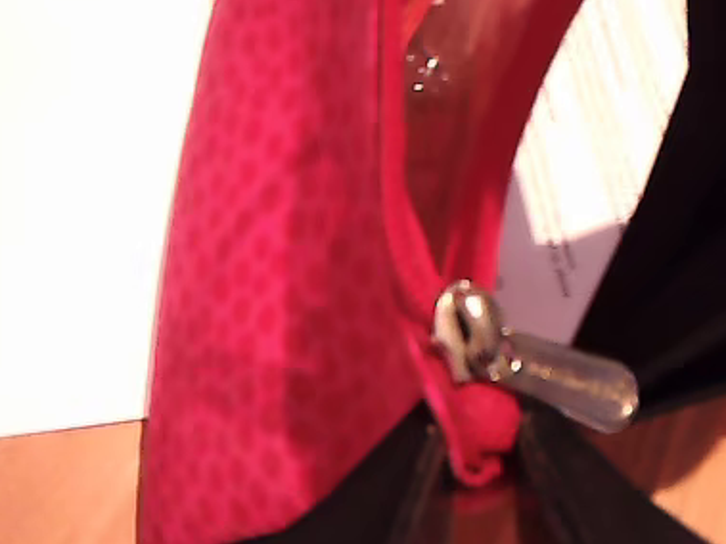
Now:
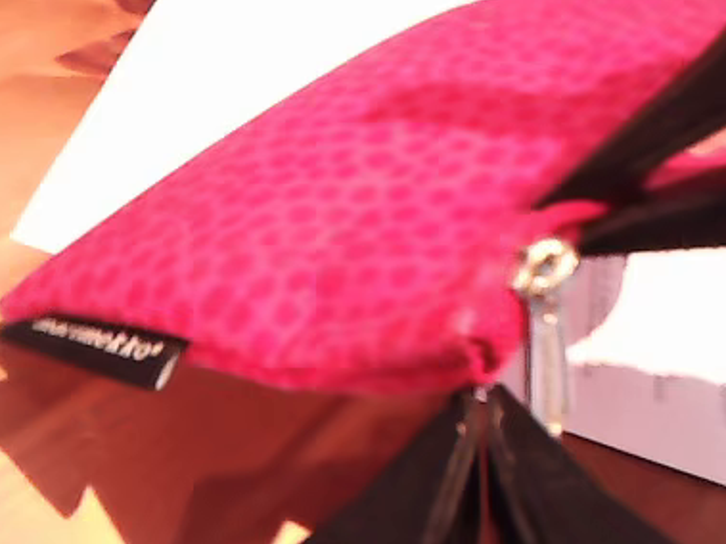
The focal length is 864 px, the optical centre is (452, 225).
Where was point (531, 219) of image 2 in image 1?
moved
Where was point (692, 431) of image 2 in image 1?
[610, 218]
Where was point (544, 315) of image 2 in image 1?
moved
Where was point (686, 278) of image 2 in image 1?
[583, 65]
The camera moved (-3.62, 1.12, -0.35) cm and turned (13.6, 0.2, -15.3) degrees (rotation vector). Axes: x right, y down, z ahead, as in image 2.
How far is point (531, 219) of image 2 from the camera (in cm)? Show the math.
Match in image 1: it moved, so can't triangulate
Estimated depth ≈ 14.4 cm
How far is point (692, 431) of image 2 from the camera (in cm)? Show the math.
Match in image 1: (610, 218)
Lens distortion: small
With the camera's turn undone = (610, 218) rotated by (-13.6, -0.2, 15.3) degrees = (580, 468)
Parallax in x = 580 − 692 = -112 px
Pixels from centre = 580 − 452 = 128 px
Depth = (focal length × move right − pixels from centre × move ahead) ÷ parallax = (864 × (-3.62) − 128 × (-0.35)) ÷ (-112) = (-3127.68 − (-44.8)) ÷ (-112) = -3082.88 ÷ (-112) = 27.5 cm
